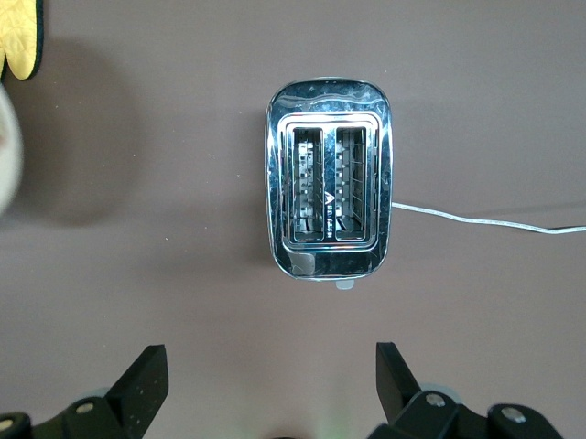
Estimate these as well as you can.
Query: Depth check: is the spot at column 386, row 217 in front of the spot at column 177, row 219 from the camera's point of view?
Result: Yes.
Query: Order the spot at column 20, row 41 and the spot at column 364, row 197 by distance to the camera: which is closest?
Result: The spot at column 364, row 197.
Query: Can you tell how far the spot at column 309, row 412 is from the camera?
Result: Approximately 70.0 cm.
